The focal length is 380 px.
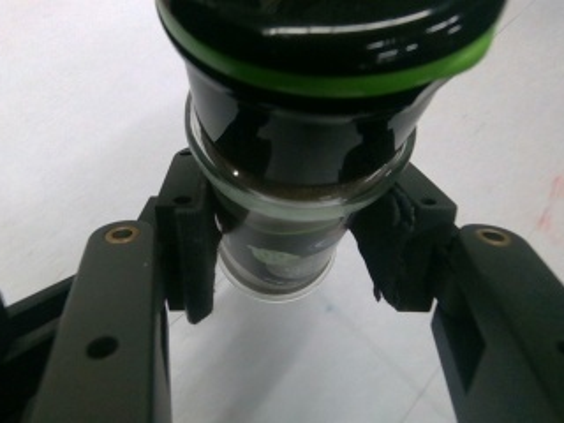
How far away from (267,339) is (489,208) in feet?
0.45

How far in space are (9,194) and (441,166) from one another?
0.23 metres

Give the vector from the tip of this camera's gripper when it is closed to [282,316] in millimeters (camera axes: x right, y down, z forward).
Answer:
(1, 51, 61)

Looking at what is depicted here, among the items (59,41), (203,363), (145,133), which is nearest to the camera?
(203,363)

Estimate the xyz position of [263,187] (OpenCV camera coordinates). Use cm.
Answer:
(-0.3, -0.4, 6.0)

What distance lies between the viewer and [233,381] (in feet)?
0.50

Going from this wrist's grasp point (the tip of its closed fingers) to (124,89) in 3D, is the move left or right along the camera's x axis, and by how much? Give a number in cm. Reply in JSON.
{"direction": "left", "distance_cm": 9.1}

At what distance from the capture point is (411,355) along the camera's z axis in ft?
0.55

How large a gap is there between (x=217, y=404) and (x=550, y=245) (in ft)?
0.60

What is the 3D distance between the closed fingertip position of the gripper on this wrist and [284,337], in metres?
0.08

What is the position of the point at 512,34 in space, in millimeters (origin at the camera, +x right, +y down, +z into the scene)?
(169, -131, 289)

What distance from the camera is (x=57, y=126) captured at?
0.657 feet

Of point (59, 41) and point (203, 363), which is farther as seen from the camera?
point (59, 41)

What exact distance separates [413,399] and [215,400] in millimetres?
81

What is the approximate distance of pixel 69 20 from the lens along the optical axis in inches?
9.43

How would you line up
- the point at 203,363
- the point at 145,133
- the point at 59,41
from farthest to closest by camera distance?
the point at 59,41 > the point at 145,133 > the point at 203,363

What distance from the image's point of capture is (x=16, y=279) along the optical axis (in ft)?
0.53

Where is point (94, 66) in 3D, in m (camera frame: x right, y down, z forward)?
(-0.113, -0.088, 0.223)

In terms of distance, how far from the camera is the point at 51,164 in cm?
18.9

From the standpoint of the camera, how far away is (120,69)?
0.738 feet

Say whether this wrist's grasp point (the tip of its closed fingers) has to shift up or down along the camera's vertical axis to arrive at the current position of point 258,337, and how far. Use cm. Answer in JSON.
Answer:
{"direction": "down", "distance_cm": 5.8}

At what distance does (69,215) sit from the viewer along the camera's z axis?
0.581ft

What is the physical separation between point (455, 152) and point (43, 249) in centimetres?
22.3

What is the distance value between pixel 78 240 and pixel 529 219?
230 mm

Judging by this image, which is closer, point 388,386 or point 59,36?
point 388,386

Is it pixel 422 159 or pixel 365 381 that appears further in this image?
pixel 422 159

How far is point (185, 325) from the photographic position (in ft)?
0.53
